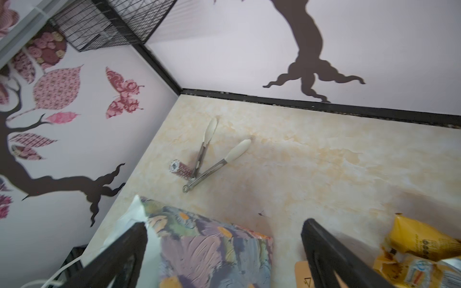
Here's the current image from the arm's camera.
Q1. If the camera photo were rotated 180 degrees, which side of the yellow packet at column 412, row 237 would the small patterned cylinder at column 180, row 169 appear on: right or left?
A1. Right

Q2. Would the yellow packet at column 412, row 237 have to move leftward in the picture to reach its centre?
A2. Yes

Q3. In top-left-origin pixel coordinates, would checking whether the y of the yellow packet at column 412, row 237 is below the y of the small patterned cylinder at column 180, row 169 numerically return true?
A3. No

